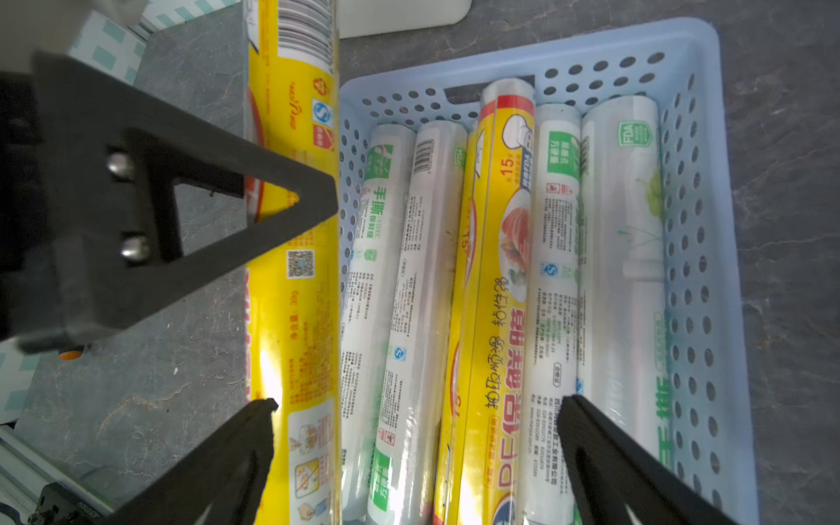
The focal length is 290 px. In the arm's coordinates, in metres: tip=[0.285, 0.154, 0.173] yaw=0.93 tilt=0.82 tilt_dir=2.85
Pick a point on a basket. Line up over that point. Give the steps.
Basket: at (709, 136)
Going straight down, the gripper lands at: (466, 390)
Offset right in the picture ~ 0.137 m
Offset up in the picture ~ 0.124 m
Picture right, in the arm's axes = (cos(yaw), sin(yaw)) = (cos(0.93), sin(0.93)) = (0.598, 0.802)
Picture up, in the arm's axes = (-sin(yaw), cos(yaw)) = (-0.802, 0.598)
Move = offset right * picture right + offset up * picture up = 0.137 * (0.598, 0.802) + 0.124 * (-0.802, 0.598) = (-0.018, 0.184) m
Target = tip + move = (0.285, 0.154) + (-0.018, 0.184) = (0.267, 0.338) m
Length of the move = sqrt((-0.018)**2 + 0.184**2) = 0.185 m
Lined up before moving (within 0.02 m)? 0.185 >= 0.02, so no
